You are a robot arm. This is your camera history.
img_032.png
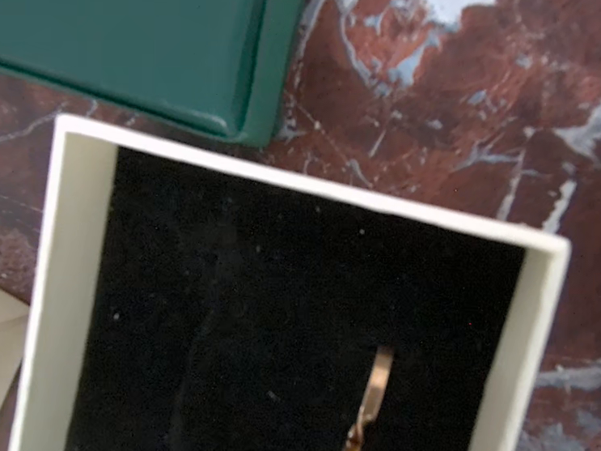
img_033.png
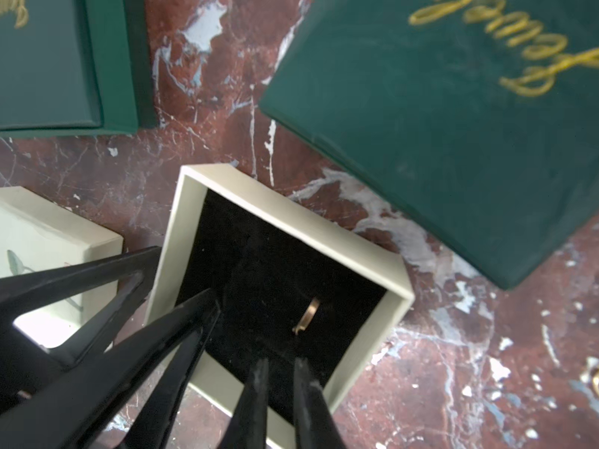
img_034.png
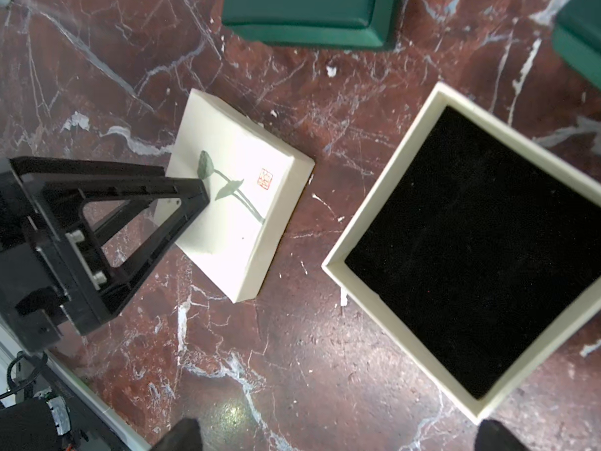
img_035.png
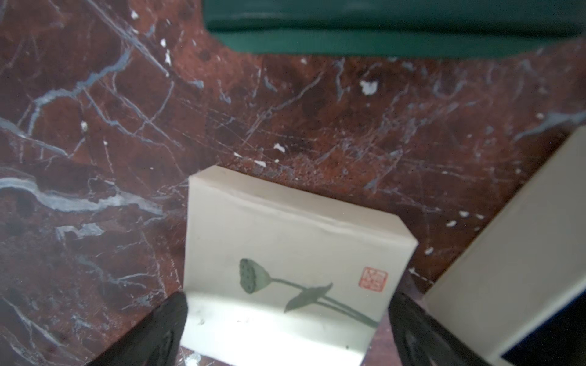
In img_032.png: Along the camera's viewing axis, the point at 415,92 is 12 centimeters out.
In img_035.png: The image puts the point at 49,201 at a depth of 12 centimeters.
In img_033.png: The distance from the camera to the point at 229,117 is 11 centimeters.
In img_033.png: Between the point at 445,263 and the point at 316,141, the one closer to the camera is the point at 316,141.
